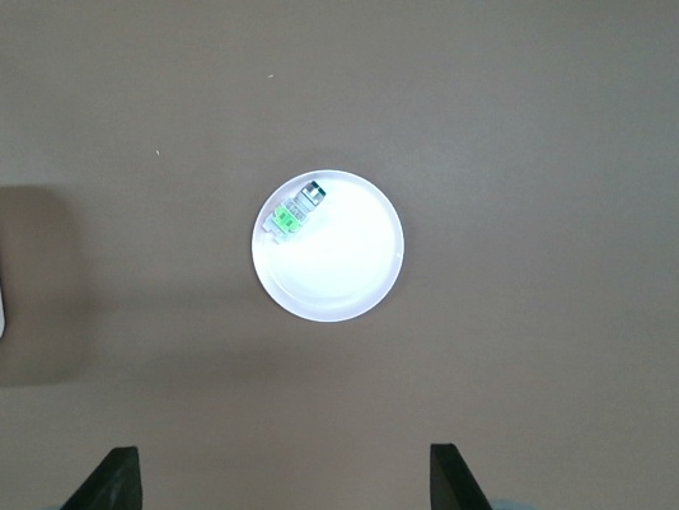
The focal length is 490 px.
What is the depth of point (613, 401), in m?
0.627
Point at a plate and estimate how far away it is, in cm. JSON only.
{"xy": [336, 267], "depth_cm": 61.4}
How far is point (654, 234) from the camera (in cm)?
60.3
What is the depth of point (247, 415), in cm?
64.1
